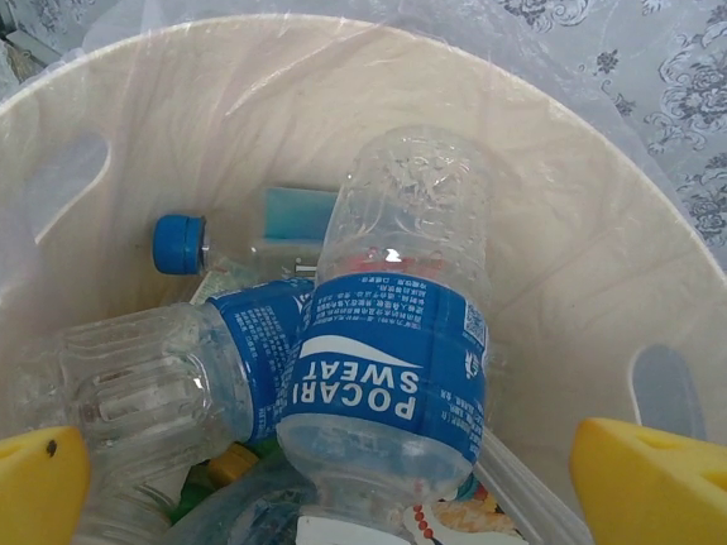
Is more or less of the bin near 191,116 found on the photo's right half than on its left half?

less

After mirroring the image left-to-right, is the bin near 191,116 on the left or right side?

right

